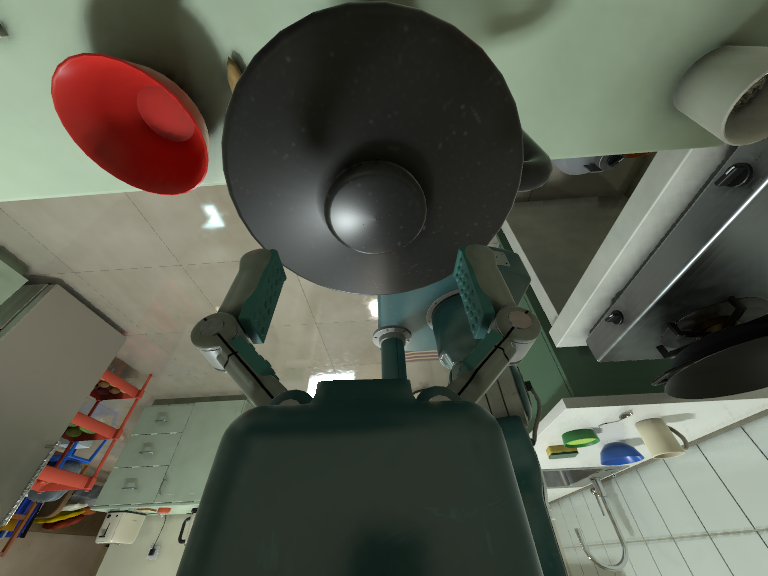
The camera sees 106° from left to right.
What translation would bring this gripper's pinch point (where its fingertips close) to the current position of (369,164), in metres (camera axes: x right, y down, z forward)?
(0.000, -0.041, 0.006)

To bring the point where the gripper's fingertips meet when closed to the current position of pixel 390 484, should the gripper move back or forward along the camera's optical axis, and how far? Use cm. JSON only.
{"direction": "back", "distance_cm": 7.0}

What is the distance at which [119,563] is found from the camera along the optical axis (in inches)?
91.46

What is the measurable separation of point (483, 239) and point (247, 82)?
5.27 inches

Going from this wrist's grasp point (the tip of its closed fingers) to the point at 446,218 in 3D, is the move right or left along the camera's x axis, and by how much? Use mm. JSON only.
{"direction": "right", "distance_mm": 39}

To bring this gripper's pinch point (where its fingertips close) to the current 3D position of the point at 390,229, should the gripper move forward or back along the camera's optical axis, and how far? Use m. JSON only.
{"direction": "forward", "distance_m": 0.026}

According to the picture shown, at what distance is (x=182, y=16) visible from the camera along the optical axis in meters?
0.255

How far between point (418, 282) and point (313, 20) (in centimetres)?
13.7

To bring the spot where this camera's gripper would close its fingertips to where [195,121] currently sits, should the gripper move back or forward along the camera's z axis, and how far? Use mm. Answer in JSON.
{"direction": "forward", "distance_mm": 142}

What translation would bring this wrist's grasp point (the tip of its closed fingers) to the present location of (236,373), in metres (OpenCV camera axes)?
(-0.034, 0.035, -0.039)

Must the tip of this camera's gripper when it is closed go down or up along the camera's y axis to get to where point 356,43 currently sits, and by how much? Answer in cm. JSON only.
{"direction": "up", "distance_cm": 7.6}

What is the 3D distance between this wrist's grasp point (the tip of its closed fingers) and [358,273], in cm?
6.7

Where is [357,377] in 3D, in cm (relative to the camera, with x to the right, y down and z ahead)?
(-23.7, 79.9, 261.4)

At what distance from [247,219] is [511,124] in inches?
5.31

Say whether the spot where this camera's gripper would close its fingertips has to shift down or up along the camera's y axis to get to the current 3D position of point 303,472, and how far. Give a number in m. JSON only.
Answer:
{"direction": "down", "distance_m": 0.043}

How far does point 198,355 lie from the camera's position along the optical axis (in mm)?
2272

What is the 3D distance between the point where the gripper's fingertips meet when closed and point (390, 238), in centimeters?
3.4

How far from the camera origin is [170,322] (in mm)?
1960

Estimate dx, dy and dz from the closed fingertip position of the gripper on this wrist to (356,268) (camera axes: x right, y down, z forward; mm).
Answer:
(-11, -1, 63)

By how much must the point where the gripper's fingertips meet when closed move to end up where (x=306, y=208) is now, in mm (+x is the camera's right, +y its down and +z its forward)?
(-34, -29, 31)
